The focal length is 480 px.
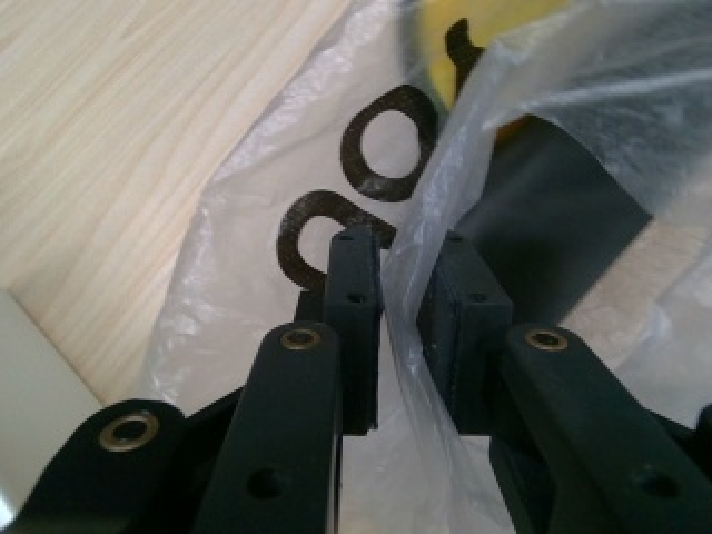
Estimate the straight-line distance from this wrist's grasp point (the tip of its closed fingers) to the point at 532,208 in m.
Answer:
0.082

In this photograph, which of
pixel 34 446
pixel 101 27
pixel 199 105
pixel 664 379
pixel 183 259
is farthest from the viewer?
pixel 101 27

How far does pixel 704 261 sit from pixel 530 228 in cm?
6.9

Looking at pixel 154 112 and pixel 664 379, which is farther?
pixel 154 112

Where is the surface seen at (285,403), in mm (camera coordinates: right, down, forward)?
(-9, 17, 61)

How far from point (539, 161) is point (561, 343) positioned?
0.120m

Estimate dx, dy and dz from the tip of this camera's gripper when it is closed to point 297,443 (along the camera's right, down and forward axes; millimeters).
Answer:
(-18, 18, -57)

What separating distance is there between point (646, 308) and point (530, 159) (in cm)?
7.0

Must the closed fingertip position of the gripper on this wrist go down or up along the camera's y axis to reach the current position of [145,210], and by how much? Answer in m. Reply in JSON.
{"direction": "up", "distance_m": 0.027}

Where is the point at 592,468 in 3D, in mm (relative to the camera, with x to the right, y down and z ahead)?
(25, 21, 49)

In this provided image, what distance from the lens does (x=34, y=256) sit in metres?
0.220

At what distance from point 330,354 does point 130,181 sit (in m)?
0.187

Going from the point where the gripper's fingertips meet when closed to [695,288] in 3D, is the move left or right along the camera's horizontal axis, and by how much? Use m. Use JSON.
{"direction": "right", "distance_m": 0.114}

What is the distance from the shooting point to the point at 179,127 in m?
0.224

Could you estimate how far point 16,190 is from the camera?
0.231m

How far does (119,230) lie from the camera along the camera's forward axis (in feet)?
0.707

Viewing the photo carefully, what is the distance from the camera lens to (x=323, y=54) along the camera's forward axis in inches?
8.41

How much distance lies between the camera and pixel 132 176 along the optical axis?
0.221 metres

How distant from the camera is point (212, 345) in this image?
190 millimetres

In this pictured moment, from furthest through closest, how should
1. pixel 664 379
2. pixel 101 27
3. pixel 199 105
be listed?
pixel 101 27 → pixel 199 105 → pixel 664 379

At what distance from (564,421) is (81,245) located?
0.220 m

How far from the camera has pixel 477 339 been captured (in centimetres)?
8.1

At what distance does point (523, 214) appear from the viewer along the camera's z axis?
171 mm

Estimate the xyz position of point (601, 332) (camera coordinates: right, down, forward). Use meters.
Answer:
(0.089, 0.024, 0.174)

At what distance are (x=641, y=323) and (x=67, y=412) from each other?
20.7cm

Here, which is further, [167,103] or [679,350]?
[167,103]

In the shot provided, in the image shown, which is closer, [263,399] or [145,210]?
[263,399]
